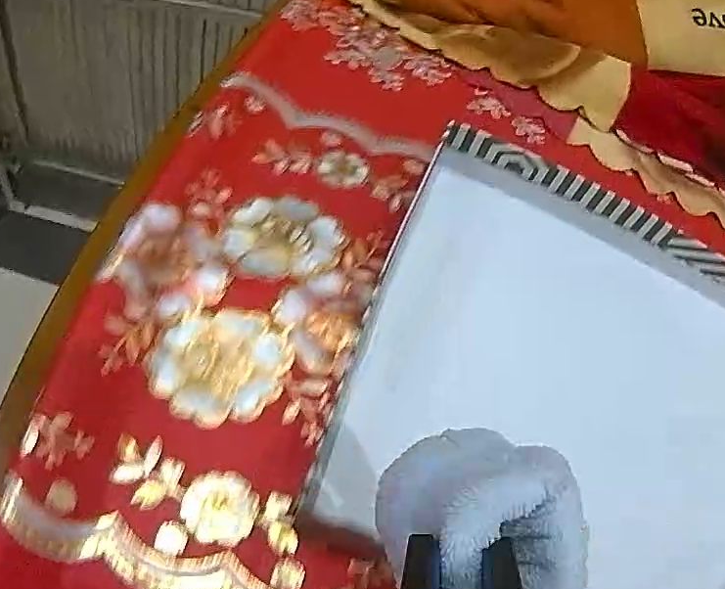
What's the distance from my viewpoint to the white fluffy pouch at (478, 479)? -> Around 11.6 cm.
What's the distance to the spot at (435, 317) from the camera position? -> It's about 29.7 cm away.
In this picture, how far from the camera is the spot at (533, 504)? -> 11.4 cm from the camera.
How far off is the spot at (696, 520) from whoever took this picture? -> Approximately 26.5 cm.
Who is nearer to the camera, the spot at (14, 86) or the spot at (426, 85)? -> That's the spot at (426, 85).
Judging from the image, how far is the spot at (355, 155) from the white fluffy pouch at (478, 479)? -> Roughly 26.6 cm in a straight line.
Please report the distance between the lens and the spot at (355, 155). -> Around 35.2 cm.
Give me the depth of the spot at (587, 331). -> Depth: 31.2 cm.
